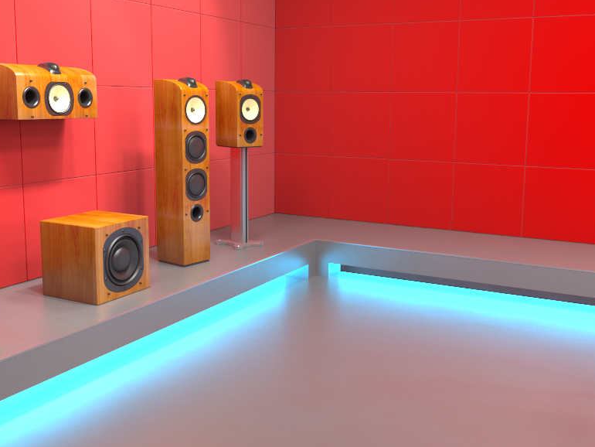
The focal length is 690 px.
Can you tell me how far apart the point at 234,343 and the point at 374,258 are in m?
1.39

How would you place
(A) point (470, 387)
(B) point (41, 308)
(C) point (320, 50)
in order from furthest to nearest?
(C) point (320, 50), (B) point (41, 308), (A) point (470, 387)

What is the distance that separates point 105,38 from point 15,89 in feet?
2.91

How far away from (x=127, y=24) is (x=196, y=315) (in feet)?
5.69

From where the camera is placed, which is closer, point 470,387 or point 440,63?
point 470,387

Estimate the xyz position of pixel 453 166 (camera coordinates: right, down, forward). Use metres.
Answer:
(1.13, -0.41, 4.92)

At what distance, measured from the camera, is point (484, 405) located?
2722 mm

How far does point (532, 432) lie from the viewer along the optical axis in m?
2.50

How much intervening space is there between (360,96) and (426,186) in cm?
86

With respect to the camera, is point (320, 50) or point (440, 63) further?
point (320, 50)

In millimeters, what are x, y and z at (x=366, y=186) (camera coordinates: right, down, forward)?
(535, -284, 5277)

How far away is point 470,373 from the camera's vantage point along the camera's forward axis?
303cm

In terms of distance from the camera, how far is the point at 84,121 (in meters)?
3.77

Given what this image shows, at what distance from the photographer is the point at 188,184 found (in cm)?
380

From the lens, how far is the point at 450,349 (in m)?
3.33

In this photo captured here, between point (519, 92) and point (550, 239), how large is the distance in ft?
3.37

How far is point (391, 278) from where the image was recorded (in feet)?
15.2

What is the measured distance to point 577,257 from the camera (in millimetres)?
4158

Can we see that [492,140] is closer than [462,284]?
No

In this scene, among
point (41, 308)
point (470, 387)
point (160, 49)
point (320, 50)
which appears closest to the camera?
point (470, 387)

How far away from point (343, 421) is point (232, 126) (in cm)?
218

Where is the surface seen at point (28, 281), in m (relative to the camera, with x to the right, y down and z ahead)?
(-1.38, 0.29, 3.56)

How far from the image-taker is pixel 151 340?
3.43m
